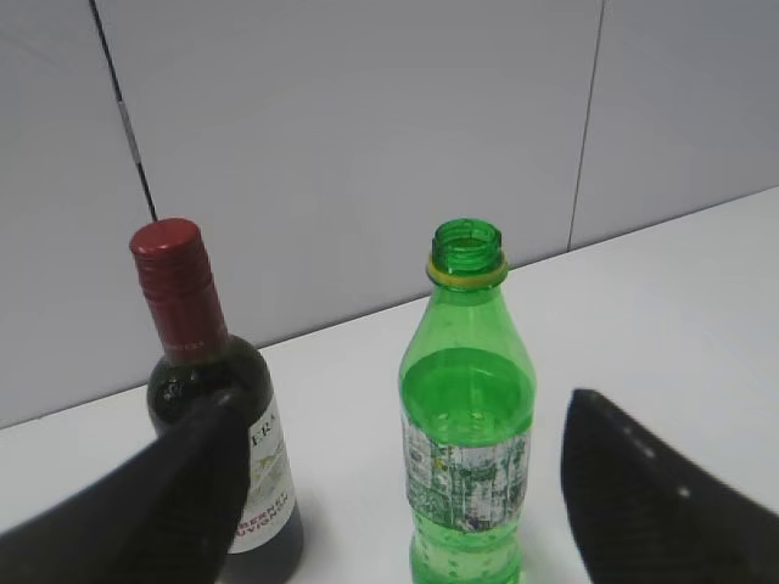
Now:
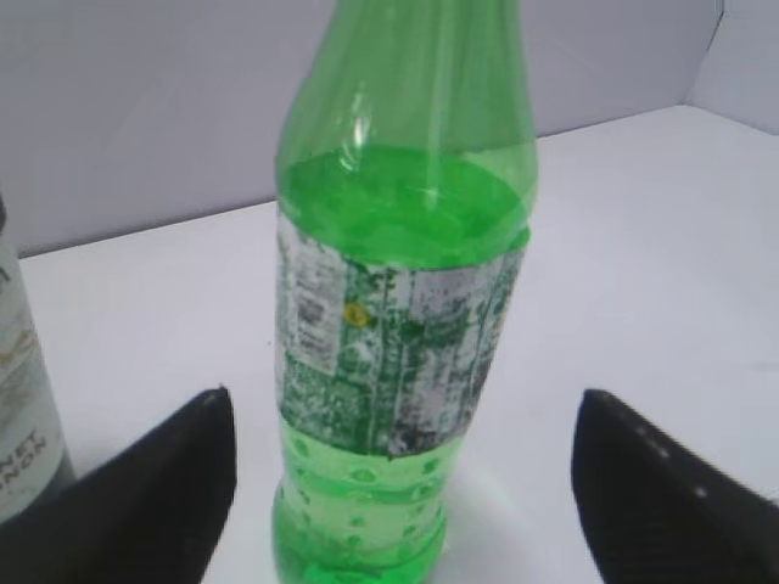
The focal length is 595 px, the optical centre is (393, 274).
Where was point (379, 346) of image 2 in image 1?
[449, 479]
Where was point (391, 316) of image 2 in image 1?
[453, 466]
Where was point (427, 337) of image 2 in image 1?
[474, 476]
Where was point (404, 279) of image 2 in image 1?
[457, 450]
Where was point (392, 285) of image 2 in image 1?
[451, 453]
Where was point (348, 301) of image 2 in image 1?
[432, 456]
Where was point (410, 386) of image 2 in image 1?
[469, 498]
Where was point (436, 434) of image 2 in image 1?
[490, 522]
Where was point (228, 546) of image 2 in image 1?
[384, 568]
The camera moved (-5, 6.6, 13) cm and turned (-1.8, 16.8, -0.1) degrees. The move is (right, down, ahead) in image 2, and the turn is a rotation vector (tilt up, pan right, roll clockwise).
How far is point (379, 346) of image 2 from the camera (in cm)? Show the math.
Same point in image 1: (449, 479)
Lens distortion: small
With the camera's turn undone = (449, 479) rotated by (1.8, -16.8, 0.1) degrees = (273, 461)
Shift in y = 461 - 346 = 115 px
Pixels from centre = 461 - 274 = 187 px
Depth = (focal length × move down - pixels from centre × move ahead) / shift = (595 × 6.6 - 187 × 13) / 115 = (3927 - 2431) / 115 = 1496 / 115 = 13.0 cm
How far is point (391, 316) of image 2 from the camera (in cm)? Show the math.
Same point in image 1: (453, 466)
Lens distortion: small
With the camera's turn undone = (453, 466) rotated by (1.8, -16.8, 0.1) degrees = (277, 448)
Shift in y = 448 - 316 = 132 px
Pixels from centre = 448 - 274 = 174 px
Depth = (focal length × move down - pixels from centre × move ahead) / shift = (595 × 6.6 - 174 × 13) / 132 = (3927 - 2262) / 132 = 1665 / 132 = 12.6 cm
